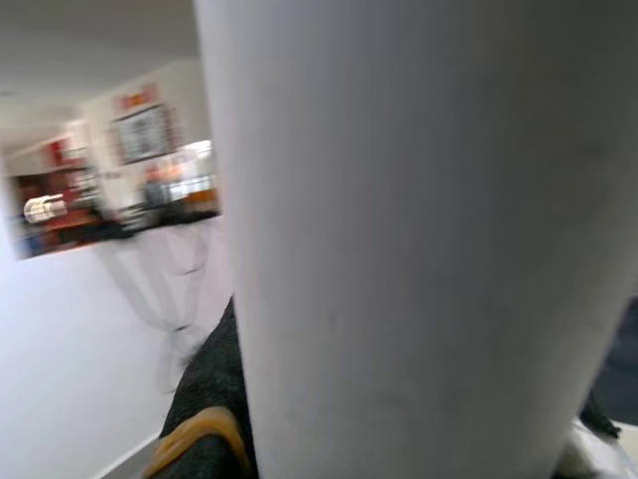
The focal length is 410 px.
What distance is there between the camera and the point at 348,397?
0.059 meters

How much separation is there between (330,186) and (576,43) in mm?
30

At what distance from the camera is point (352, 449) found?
0.203 feet

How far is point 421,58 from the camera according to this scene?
43mm

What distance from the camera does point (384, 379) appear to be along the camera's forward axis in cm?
5.7

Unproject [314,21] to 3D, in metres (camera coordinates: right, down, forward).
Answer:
(0.000, -0.024, 0.044)

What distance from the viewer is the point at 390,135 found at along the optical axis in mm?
46

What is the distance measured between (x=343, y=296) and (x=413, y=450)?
0.089 ft

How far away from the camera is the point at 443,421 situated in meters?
0.059

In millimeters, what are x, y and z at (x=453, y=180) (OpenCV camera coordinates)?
(15, -7, 46)

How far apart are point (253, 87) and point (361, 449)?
5.4 centimetres

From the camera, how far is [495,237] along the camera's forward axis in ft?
0.157

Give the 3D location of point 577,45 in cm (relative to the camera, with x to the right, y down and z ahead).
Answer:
(2.6, -2.0, 4.1)

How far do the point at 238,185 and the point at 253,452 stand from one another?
45 millimetres

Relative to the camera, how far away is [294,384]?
0.061 meters

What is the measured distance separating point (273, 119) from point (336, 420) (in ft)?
0.145

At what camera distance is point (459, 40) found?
0.042 meters
